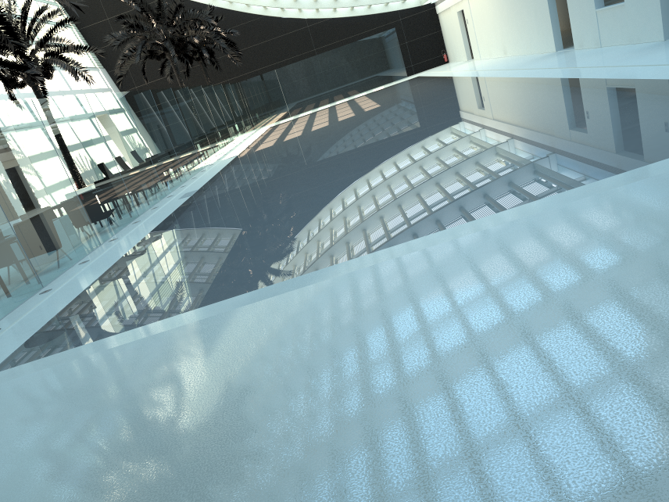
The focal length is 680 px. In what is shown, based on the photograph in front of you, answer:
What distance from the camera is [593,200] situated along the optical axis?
18.0 ft

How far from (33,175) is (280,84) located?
31.0 metres

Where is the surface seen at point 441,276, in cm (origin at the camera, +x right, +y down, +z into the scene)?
(76, 18, 490)

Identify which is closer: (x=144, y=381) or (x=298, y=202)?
(x=144, y=381)

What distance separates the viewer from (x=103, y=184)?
572 inches

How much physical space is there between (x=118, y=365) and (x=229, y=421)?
80.4 inches

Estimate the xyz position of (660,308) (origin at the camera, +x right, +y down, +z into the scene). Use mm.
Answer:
(1600, 276, 3315)

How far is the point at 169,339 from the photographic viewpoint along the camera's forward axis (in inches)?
220

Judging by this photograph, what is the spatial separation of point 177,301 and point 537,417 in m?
4.95

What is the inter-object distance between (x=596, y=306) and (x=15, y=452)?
363 cm

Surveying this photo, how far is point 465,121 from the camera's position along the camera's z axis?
13.5 m

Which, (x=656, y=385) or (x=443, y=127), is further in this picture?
(x=443, y=127)

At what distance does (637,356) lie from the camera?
2.93 meters

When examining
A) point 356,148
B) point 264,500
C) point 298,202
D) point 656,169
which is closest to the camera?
point 264,500

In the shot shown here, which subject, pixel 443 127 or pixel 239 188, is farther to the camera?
pixel 239 188

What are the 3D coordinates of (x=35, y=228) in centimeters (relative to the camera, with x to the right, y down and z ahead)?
(-461, -31, 1095)

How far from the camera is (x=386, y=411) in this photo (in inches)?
125

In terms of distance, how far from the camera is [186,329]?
5718mm

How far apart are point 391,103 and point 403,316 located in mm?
21850

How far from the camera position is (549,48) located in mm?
23017

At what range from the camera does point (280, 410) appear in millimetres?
3580

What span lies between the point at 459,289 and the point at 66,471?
2652mm

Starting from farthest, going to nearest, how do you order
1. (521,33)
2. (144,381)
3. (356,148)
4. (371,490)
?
(521,33)
(356,148)
(144,381)
(371,490)
